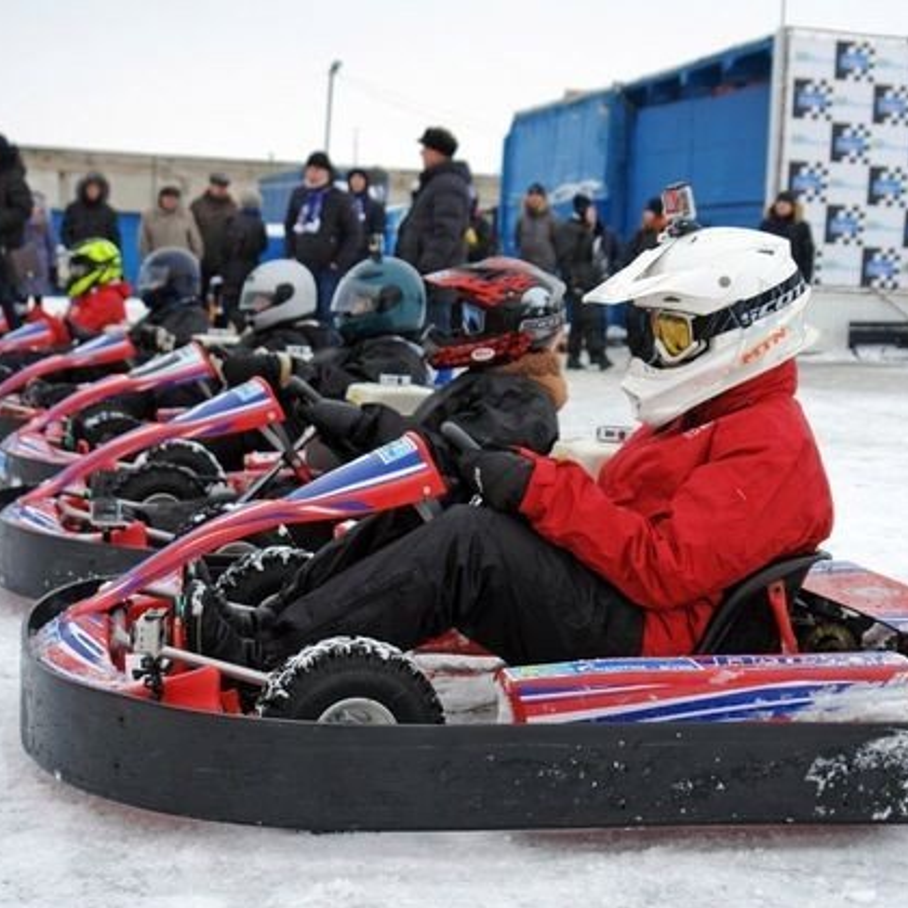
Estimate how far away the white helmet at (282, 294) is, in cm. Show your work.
Edge pixels: (239, 295), (317, 295)
Physical size ≈ 30.0 cm
Apparent size = 317 - 239 = 78 px
Focal length ≈ 1530 px
Depth = focal length * physical size / apparent size = 1530 * 30.0 / 78 = 588.5 cm
